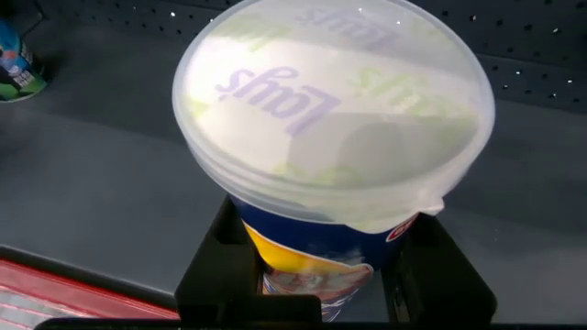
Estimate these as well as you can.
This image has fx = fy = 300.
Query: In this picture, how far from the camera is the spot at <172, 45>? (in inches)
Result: Approximately 16.0 inches
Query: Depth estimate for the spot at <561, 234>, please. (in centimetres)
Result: Approximately 27.3 centimetres
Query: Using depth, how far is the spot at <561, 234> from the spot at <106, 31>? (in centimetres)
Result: Approximately 58.3 centimetres
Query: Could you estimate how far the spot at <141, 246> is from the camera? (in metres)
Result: Approximately 0.260 metres
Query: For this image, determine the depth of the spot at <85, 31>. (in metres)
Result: Approximately 0.418 metres
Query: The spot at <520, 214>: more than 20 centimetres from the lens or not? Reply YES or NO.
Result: YES
